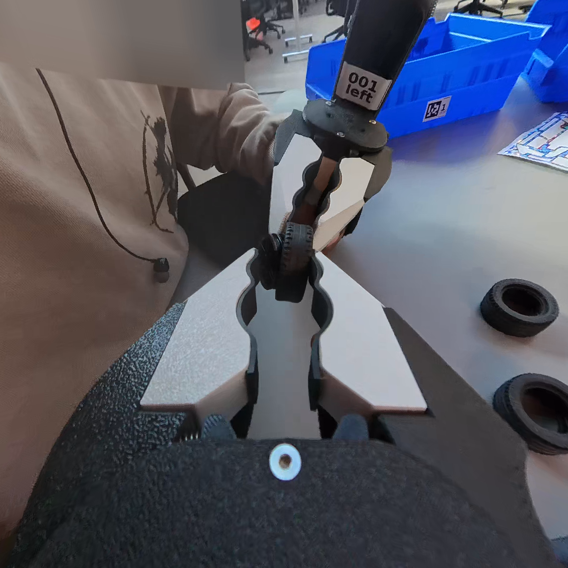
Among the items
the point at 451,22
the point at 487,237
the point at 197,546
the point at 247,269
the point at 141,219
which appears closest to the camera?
the point at 197,546

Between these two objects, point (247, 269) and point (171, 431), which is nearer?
point (171, 431)

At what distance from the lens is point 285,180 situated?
0.173 m

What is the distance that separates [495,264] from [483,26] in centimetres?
46.7

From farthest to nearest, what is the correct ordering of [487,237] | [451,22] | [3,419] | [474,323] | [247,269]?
[451,22] → [487,237] → [474,323] → [3,419] → [247,269]

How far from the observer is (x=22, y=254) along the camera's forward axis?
15.6 cm

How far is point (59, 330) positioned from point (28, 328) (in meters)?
0.017

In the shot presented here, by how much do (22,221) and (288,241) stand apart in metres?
0.158

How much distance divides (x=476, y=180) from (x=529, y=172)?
0.065 metres

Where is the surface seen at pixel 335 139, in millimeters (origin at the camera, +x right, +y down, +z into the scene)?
(40, -113, 202)

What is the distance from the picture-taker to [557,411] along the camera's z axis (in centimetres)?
17.1

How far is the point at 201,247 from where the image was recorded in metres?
0.323

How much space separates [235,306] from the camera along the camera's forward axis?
0.093 metres

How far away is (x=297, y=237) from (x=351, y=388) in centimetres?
7.8

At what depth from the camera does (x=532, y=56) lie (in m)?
0.430

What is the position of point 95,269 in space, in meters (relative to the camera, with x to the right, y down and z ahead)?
(-0.140, -0.011, 0.197)

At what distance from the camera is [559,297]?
22.1cm

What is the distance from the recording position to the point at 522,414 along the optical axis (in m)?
0.158

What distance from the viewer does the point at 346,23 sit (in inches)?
93.48

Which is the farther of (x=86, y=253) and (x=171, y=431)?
(x=86, y=253)

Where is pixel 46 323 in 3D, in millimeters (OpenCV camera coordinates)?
(-148, 24, 168)

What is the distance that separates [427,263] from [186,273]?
25.8 centimetres

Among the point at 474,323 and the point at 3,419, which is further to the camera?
the point at 474,323
